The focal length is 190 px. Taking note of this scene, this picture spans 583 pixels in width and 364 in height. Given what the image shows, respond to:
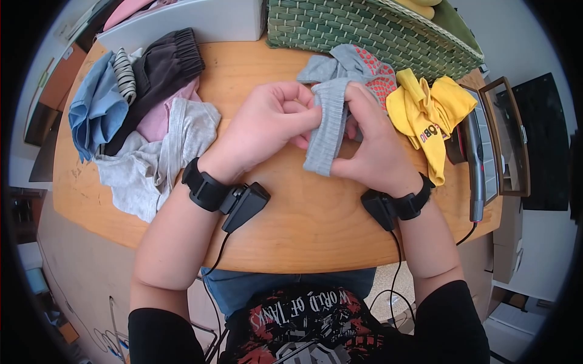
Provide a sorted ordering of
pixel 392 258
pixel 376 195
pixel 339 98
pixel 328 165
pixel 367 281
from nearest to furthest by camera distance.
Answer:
pixel 339 98, pixel 328 165, pixel 376 195, pixel 392 258, pixel 367 281

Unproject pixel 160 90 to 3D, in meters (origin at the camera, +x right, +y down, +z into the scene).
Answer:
(-0.190, -0.121, 0.188)

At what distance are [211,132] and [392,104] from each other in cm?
28.6

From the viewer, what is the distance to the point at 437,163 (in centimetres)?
25.5

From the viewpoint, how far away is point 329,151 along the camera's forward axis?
0.655 ft

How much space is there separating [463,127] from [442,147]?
9.4 cm

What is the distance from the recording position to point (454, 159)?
309 millimetres

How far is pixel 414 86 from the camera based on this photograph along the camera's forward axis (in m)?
0.231

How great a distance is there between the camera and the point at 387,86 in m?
0.268

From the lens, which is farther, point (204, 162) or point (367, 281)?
point (367, 281)

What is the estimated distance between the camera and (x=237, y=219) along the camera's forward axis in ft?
0.684

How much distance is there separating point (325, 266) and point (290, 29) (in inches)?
14.66

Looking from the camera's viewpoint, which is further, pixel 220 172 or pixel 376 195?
pixel 376 195

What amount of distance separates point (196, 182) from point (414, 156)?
0.342 meters

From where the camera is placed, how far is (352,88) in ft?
0.559

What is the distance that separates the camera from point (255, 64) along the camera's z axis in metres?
0.269

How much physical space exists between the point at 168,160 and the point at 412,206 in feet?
1.066

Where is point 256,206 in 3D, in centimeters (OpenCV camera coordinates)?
(-4.5, 3.3, 20.6)

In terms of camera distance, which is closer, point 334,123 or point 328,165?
point 334,123

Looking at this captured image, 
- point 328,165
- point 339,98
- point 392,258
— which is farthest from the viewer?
point 392,258

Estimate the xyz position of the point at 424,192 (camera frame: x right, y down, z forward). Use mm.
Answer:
(166, 20, 202)

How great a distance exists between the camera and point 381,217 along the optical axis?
24.8 cm

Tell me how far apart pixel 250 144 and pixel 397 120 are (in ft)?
0.786
